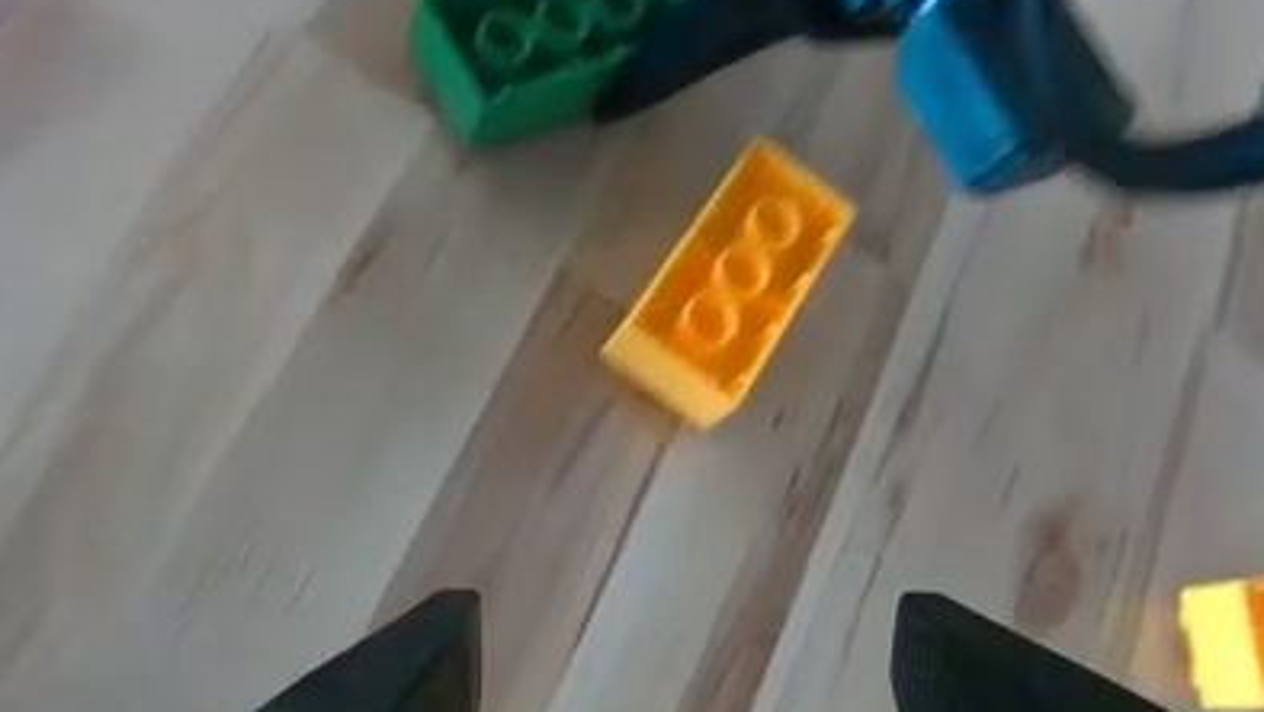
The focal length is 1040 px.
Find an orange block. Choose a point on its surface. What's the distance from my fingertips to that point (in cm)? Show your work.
Where the fingertips would meet: at (706, 647), depth ~ 11.0 cm
Orange block: at (707, 325), depth ~ 24.4 cm
Forward = object depth - fingertip depth = 24.4 - 11.0 = 13.4 cm
Right of the fingertips ~ 1.3 cm
Down from the fingertips ~ -5.2 cm
Distance = sqrt(forward**2 + right**2 + down**2) = sqrt(13.4**2 + 1.3**2 + (-5.2)**2) = 14.4 cm
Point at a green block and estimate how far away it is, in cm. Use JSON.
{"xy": [527, 33], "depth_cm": 24.3}
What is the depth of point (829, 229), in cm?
25.8
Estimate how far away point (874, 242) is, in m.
0.284
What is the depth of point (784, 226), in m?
0.255
